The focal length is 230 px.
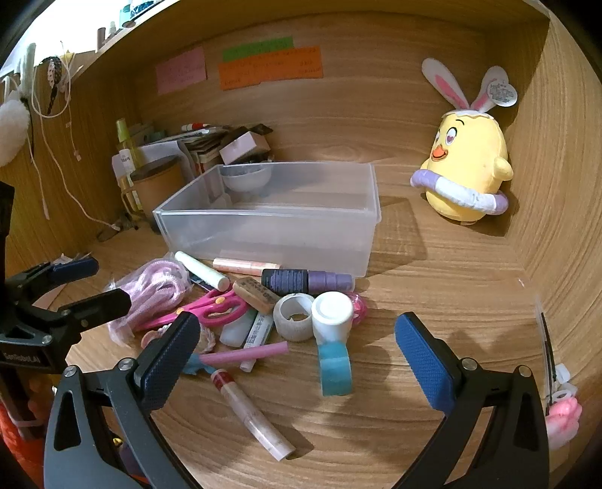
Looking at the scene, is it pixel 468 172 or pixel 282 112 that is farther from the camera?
pixel 282 112

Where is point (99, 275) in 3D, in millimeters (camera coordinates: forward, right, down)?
(280, -327, 41)

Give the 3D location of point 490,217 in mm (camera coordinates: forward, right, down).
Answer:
(304, 342, -57)

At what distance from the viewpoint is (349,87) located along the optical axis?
0.328 meters

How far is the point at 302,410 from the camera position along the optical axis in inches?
5.39

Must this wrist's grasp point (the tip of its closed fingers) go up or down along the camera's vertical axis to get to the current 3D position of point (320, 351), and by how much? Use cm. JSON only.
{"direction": "down", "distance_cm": 3.0}

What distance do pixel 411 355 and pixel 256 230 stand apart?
0.595 feet

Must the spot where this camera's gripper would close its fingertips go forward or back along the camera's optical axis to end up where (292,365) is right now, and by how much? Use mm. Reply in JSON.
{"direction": "forward", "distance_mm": 39}

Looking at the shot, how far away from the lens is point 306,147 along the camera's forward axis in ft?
1.378

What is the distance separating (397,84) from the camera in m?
0.299

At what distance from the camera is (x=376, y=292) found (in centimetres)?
22.0

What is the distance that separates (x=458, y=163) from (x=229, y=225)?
0.970 ft

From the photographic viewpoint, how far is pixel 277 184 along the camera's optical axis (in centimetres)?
36.0

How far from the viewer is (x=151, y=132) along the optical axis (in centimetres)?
43.3

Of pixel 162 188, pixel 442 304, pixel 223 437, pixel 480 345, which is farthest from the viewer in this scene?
pixel 162 188

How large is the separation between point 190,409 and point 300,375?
94mm

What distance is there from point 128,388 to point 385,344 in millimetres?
180

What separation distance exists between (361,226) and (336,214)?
25mm

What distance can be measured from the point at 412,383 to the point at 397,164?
381mm

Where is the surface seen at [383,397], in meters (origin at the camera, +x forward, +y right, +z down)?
(0.136, 0.063, 0.107)

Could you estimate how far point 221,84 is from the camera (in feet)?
1.202

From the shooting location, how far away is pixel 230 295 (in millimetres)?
208

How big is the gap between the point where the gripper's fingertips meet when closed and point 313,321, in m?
0.029

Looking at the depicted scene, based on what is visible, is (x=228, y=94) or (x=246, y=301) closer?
(x=246, y=301)

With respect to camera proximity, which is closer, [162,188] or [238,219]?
[238,219]

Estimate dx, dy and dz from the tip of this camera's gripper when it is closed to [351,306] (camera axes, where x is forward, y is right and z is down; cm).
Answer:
(2.2, 3.5, 0.1)

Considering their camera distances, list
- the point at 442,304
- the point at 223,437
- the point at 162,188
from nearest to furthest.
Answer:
the point at 223,437
the point at 442,304
the point at 162,188
